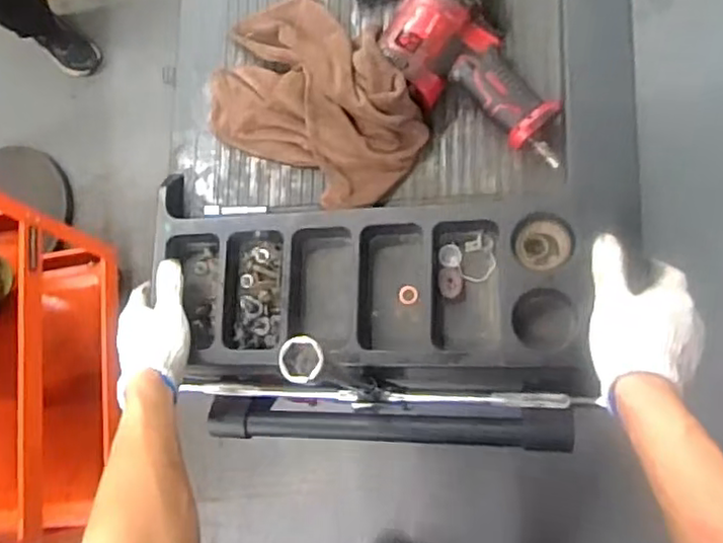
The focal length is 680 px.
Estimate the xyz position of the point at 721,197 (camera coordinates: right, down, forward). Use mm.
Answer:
(851, -172, 1715)

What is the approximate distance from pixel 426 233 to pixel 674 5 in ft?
4.43

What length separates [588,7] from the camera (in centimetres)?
65.4

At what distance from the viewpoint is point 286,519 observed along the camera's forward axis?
1470 mm

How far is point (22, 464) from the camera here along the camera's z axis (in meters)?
1.15

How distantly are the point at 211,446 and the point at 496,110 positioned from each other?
1092mm

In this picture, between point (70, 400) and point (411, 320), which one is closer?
point (411, 320)

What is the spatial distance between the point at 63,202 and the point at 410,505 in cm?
115.2

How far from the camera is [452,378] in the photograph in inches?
26.11

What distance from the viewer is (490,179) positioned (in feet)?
2.22

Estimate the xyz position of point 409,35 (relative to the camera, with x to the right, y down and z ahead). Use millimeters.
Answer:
(43, -218, 655)

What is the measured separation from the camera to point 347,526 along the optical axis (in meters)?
1.45

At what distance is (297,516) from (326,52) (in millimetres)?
1091

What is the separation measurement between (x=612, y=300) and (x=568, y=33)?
0.26 metres

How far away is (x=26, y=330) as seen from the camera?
1.23m

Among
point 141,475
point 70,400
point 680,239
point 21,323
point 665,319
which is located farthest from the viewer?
point 680,239

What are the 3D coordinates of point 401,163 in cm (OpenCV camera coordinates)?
(3.8, -10.6, 68.5)

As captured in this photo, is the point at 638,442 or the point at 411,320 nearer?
the point at 638,442

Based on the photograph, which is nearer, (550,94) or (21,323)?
(550,94)

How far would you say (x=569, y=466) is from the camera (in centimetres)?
138.5

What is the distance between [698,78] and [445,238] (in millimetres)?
1314

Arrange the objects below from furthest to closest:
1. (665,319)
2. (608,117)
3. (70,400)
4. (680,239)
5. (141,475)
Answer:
(680,239)
(70,400)
(608,117)
(665,319)
(141,475)

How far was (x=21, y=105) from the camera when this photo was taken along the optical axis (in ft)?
5.99
